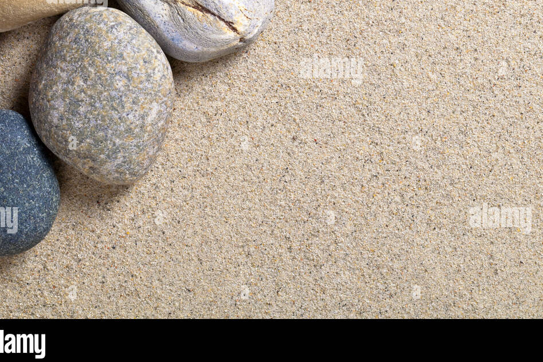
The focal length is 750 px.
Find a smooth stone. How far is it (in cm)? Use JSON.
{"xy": [102, 94], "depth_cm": 22.3}
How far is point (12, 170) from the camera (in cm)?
22.9
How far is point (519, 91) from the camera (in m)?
0.252
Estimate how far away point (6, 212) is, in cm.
22.7
